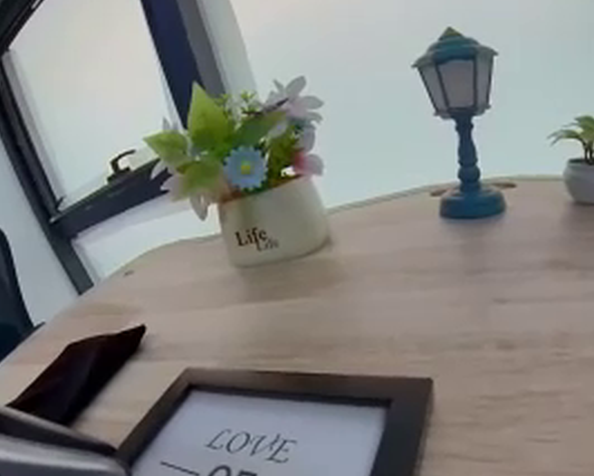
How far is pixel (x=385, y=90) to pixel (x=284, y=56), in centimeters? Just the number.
25.4
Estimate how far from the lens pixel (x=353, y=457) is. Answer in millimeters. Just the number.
105
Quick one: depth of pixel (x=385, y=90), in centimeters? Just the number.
77.0
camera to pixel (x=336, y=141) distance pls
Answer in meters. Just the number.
0.858
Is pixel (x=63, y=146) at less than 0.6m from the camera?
No.
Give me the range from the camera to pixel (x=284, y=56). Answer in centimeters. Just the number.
83.1
